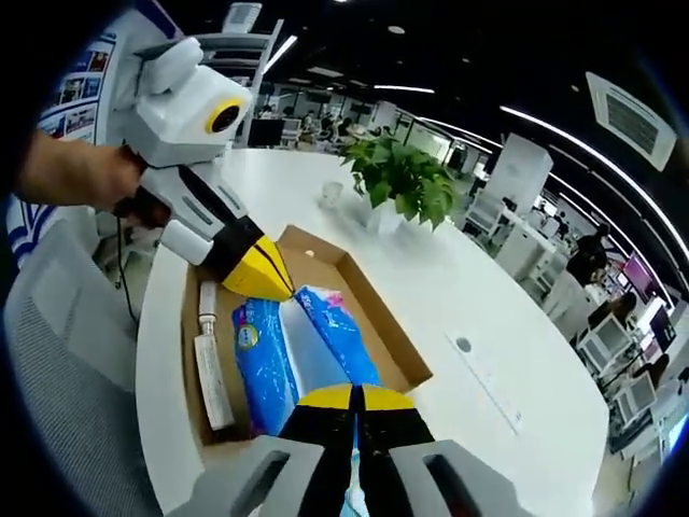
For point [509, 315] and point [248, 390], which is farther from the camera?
point [509, 315]
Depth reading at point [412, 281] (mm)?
564 millimeters
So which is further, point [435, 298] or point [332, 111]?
point [332, 111]
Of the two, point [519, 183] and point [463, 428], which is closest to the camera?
point [463, 428]
